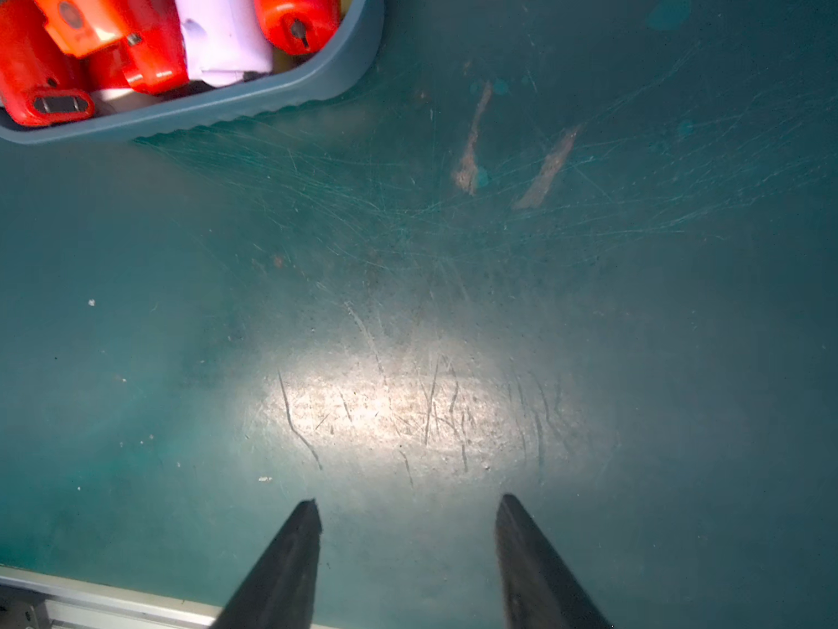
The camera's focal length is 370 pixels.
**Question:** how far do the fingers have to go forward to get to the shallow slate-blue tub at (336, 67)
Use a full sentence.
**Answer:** In the pointing direction, the distance still to close between the jaws and the shallow slate-blue tub is 14.2 centimeters.

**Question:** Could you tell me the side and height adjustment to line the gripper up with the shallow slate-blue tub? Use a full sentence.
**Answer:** The planar move that aligns the end effector with the shallow slate-blue tub is 3.3 centimeters left and 10.9 centimeters up.

